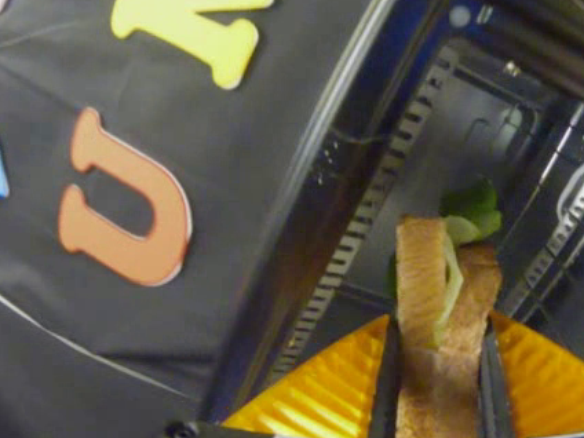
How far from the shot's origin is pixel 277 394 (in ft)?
0.34

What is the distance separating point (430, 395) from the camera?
11.6 cm

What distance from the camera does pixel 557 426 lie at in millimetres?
73

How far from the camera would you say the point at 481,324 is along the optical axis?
121 millimetres

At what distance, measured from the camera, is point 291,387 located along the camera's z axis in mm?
105

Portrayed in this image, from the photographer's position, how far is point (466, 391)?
113mm

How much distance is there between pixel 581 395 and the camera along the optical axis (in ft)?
0.26

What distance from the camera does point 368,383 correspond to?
104 millimetres

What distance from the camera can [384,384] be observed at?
10.2 centimetres
